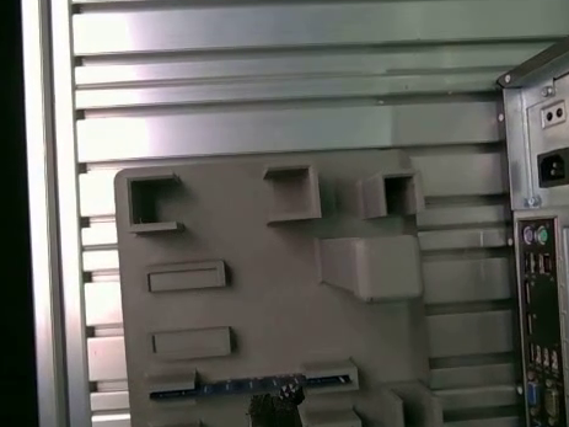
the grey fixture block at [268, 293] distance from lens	35 centimetres
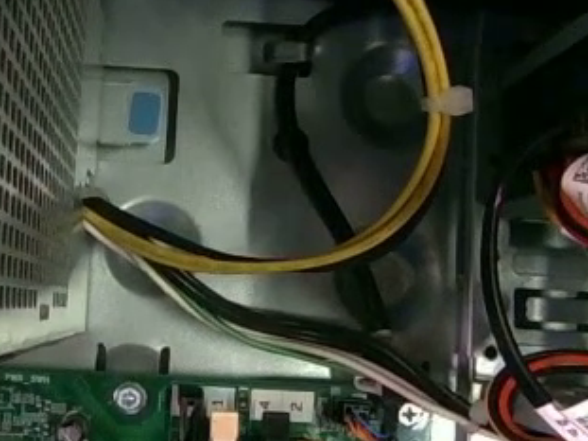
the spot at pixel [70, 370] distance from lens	19 centimetres
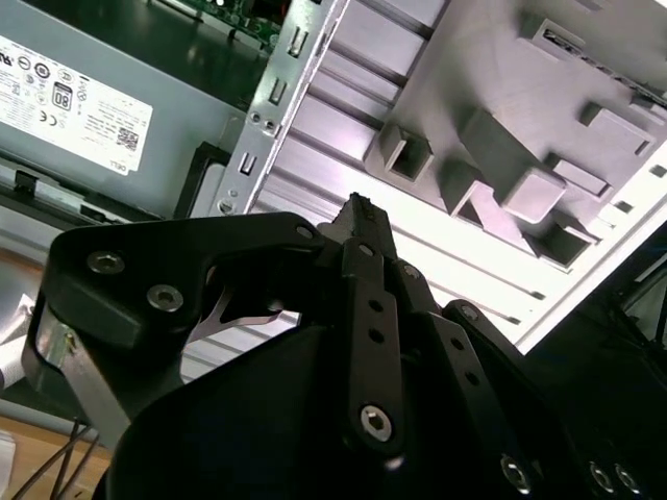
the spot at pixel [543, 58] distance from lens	31 centimetres
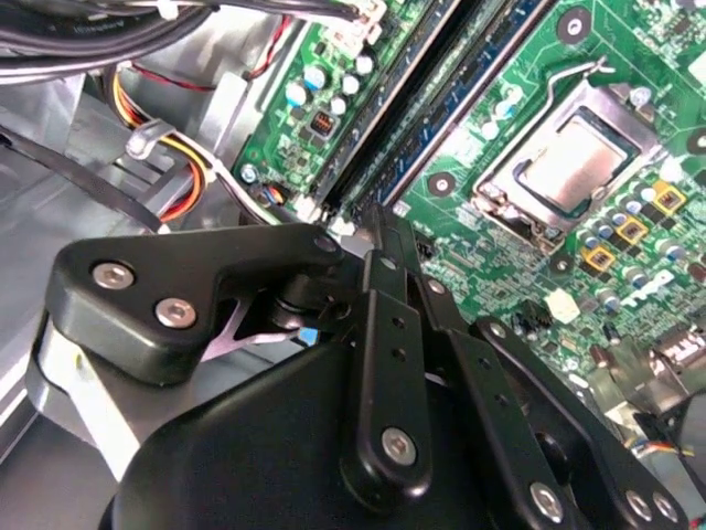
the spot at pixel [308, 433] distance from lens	7 centimetres
